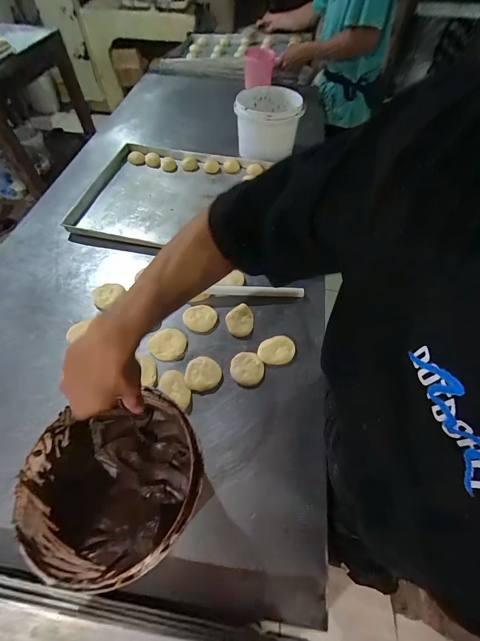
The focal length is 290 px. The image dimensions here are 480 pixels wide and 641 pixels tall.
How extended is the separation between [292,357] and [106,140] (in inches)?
40.49

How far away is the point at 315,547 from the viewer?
1.494 feet

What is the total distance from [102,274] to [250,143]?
2.260 ft

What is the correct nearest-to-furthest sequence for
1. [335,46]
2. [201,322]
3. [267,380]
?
[267,380] < [201,322] < [335,46]

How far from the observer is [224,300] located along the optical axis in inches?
27.84

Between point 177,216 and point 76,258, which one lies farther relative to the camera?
point 177,216

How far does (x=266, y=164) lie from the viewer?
98.1cm

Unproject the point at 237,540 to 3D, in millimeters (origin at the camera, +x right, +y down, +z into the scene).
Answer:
(-4, 347, 461)

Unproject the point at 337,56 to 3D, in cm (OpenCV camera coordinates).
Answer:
(39.7, -107.4, 119.0)

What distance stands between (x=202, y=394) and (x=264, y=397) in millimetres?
126

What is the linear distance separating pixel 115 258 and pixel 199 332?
0.335 metres

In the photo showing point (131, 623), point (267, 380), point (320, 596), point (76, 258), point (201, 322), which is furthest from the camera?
point (76, 258)

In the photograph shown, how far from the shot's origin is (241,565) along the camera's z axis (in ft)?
1.463

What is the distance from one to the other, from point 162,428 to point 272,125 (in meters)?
0.931

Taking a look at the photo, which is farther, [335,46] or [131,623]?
[335,46]

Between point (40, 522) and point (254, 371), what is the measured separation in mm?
399

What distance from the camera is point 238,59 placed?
1359 millimetres

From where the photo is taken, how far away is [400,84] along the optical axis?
6.345 feet

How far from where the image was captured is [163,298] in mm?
304

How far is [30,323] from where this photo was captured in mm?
690

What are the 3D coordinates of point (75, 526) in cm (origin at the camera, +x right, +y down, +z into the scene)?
(-22.5, 28.2, 39.9)

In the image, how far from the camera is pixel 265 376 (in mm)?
613

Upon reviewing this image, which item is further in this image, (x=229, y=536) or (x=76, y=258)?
(x=76, y=258)
